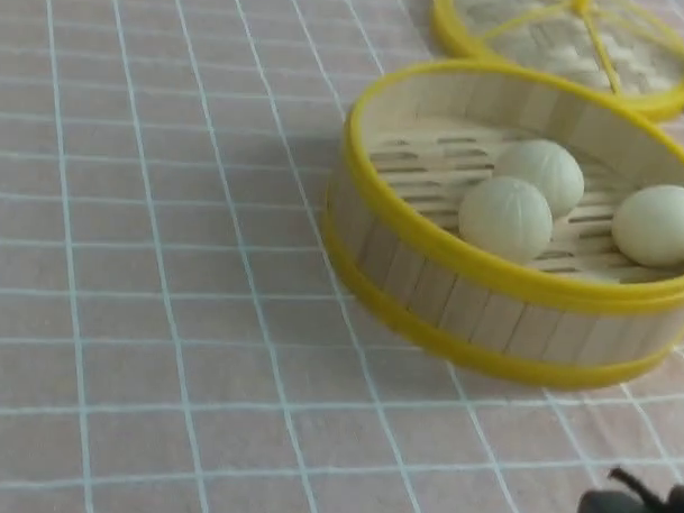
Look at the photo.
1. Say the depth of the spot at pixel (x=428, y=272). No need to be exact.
Approximately 51 cm.
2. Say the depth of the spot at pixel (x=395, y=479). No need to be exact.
Approximately 47 cm.
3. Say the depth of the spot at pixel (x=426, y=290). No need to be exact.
Approximately 52 cm.
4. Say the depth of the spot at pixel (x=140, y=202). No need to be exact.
Approximately 58 cm.
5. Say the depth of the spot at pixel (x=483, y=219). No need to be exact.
Approximately 55 cm.
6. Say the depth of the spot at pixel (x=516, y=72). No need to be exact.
Approximately 65 cm.
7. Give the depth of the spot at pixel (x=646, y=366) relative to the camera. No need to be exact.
Approximately 57 cm.
